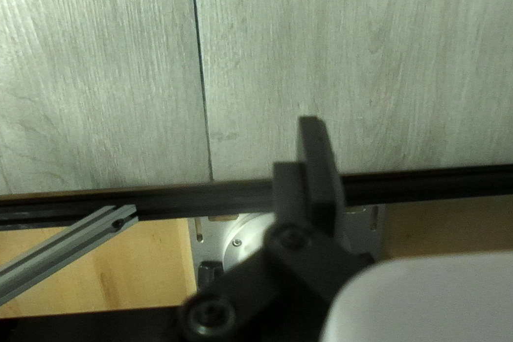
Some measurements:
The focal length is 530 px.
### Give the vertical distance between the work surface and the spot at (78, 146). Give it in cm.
It's 0.0 centimeters up.

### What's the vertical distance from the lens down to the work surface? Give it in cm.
It's 38.9 centimeters up.

